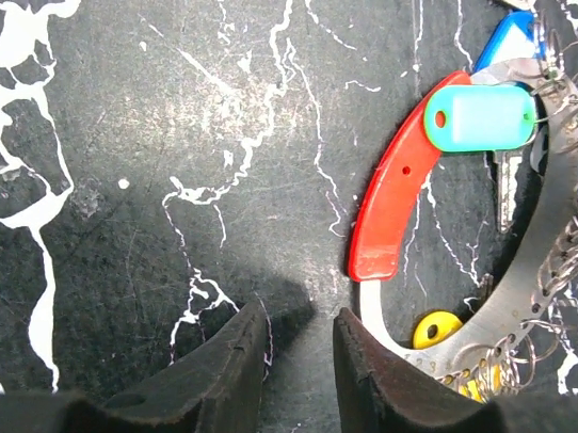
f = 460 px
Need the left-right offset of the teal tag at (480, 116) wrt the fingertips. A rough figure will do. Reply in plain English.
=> My estimate is 63mm right.
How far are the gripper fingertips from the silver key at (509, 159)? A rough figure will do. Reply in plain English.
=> Around 106mm, I'd say.
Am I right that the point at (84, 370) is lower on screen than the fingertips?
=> Yes.
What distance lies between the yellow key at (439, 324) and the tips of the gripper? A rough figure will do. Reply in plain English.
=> Looks like 63mm.
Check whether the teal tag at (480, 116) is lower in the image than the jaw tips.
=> No.
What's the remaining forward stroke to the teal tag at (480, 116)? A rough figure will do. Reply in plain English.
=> Around 58mm to go.
